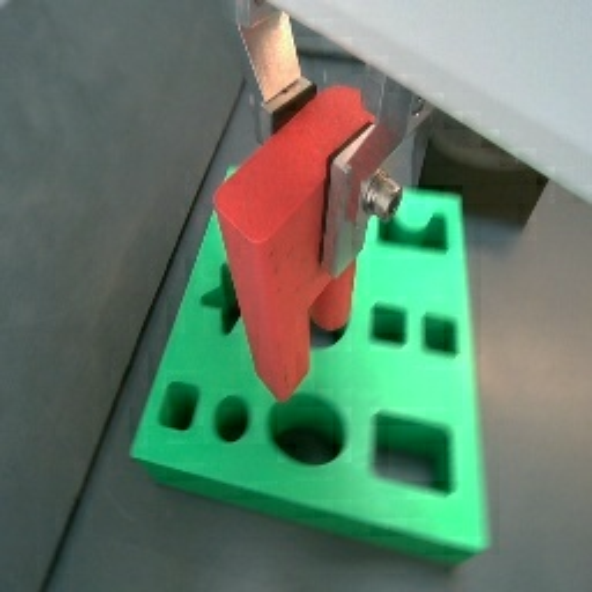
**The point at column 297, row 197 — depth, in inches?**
4.6 inches

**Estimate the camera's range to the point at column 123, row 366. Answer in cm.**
32.4 centimetres

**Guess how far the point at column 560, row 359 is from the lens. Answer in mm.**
319 millimetres

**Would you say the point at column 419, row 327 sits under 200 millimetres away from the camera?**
no

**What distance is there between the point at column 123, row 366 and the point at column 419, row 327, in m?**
0.256 metres

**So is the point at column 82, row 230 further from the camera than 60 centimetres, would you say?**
no

